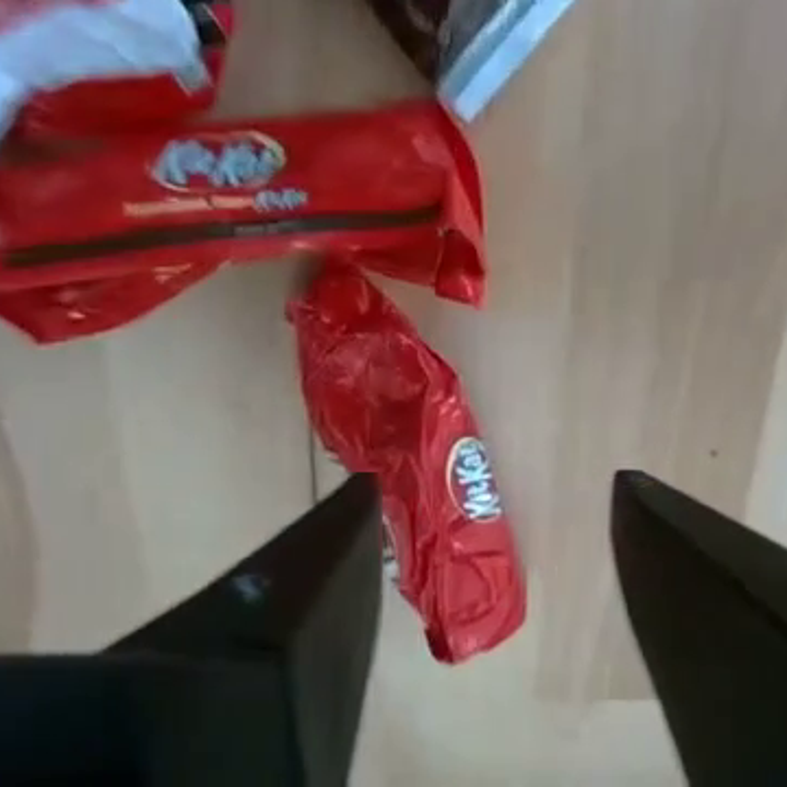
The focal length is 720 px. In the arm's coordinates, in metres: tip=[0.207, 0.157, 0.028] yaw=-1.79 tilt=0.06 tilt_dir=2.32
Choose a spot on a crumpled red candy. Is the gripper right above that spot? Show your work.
Crumpled red candy: at (407, 473)
Spot straight below the gripper: (509, 406)
Error right in the image: about -0.018 m
Error up in the image: about -0.001 m
Image right, in the arm's axes = (cos(yaw), sin(yaw)) = (cos(-1.79), sin(-1.79)) = (-0.217, -0.976)
Image up, in the arm's axes = (-sin(yaw), cos(yaw)) = (0.976, -0.217)
Move = error right * image right + error up * image up = -0.018 * (-0.217, -0.976) + (-0.001) * (0.976, -0.217) = (0.003, 0.018) m
New position = tip + move = (0.207, 0.157) + (0.003, 0.018) = (0.210, 0.175) m
Length of the move = sqrt(0.003^2 + 0.018^2) = 0.018 m
Lined up (within 0.02 m)? 0.018 < 0.02, so yes
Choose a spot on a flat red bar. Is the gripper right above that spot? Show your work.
Flat red bar: at (226, 186)
Spot straight below the gripper: (509, 406)
Error right in the image: about -0.044 m
Error up in the image: about 0.046 m
Image right, in the arm's axes = (cos(yaw), sin(yaw)) = (cos(-1.79), sin(-1.79)) = (-0.217, -0.976)
Image up, in the arm's axes = (-sin(yaw), cos(yaw)) = (0.976, -0.217)
Move = error right * image right + error up * image up = -0.044 * (-0.217, -0.976) + 0.046 * (0.976, -0.217) = (0.054, 0.033) m
New position = tip + move = (0.207, 0.157) + (0.054, 0.033) = (0.261, 0.190) m
Length of the move = sqrt(0.054^2 + 0.033^2) = 0.063 m
Lined up (within 0.02 m)? 0.063 >= 0.02, so no
